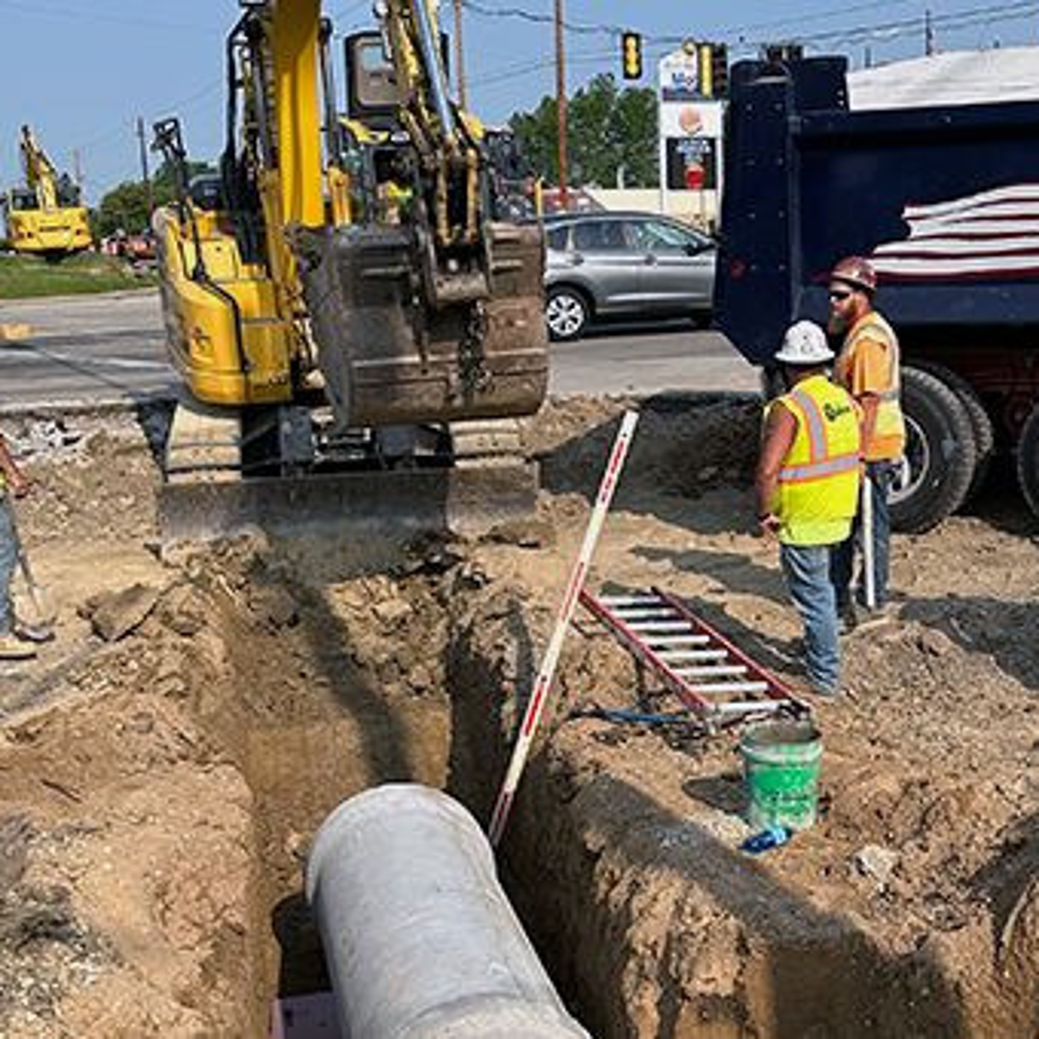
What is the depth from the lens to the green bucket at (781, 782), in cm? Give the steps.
Edge pixels: (787, 719), (787, 831)
Actual size across the view ≈ 38.3 cm
Apparent size = 831 - 719 = 112 px
Focal length ≈ 1620 px
Distance from the camera = focal length × actual size / apparent size = 1620 × 38.3 / 112 = 554.0 cm
